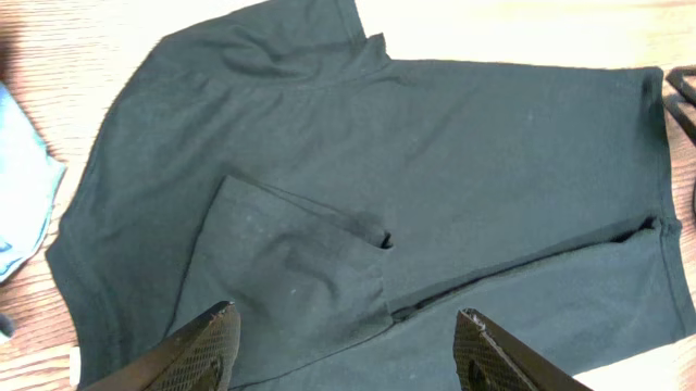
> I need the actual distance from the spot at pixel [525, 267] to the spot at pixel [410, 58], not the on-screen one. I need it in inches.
9.6 in
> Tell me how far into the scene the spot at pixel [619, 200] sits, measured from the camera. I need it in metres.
0.413 m
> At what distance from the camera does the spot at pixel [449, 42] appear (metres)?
0.354 m
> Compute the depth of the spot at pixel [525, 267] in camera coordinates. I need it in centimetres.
36.8 cm
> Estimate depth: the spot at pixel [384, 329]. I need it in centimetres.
31.7 cm
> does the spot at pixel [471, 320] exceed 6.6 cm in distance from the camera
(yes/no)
yes
